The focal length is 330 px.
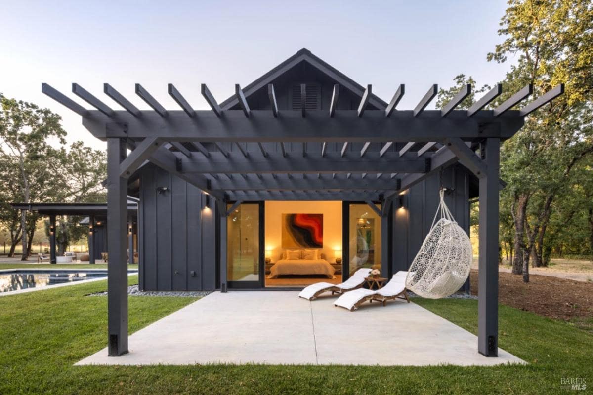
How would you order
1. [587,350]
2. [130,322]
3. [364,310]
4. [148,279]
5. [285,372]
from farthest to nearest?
[148,279] → [364,310] → [130,322] → [587,350] → [285,372]

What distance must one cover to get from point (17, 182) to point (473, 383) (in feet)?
91.8

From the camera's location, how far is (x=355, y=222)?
29.1ft

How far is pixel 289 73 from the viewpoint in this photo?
816 centimetres

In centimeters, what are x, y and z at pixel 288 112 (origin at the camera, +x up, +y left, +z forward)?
(97, 9, 378)

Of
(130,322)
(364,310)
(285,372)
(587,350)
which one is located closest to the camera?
(285,372)

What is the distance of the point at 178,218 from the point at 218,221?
1.02 metres

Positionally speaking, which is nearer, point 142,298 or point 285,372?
point 285,372

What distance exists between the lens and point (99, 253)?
20250mm

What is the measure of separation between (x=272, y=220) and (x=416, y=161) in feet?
27.0

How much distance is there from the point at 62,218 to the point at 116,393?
24.1m

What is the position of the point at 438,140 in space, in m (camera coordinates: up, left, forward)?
(0.67, -1.66, 3.87)

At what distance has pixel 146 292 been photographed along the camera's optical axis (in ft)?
27.6

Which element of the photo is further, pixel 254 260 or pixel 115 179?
pixel 254 260

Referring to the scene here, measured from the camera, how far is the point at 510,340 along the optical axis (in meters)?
4.57

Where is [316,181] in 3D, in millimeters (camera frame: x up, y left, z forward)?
(317, -398, 6742)

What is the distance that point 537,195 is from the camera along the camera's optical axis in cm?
1479

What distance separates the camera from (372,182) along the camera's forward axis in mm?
6887

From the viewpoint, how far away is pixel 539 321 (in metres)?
5.77

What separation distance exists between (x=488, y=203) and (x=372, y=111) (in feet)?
5.69

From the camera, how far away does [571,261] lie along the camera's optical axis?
21609 millimetres

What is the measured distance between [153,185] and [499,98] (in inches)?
518

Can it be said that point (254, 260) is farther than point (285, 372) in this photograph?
Yes
